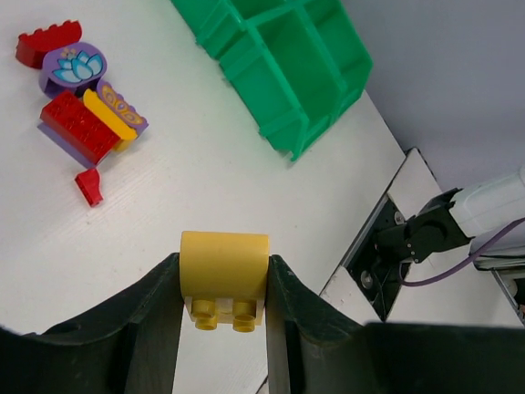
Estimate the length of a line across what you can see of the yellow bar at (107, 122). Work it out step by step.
Actual size ~ 5.5 cm
Opposite edges: (83, 100), (128, 142)
Size in pixels = sqrt((128 - 83)**2 + (142 - 100)**2) = 62 px
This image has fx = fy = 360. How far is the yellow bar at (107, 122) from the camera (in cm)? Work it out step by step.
Depth = focal length * actual size / size in pixels = 360 * 5.5 / 62 = 31.9 cm
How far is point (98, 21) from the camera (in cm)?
39.6
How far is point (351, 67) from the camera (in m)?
0.602
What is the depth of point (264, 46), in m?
0.424
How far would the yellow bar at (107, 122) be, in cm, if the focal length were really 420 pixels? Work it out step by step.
Depth = focal length * actual size / size in pixels = 420 * 5.5 / 62 = 37.3 cm
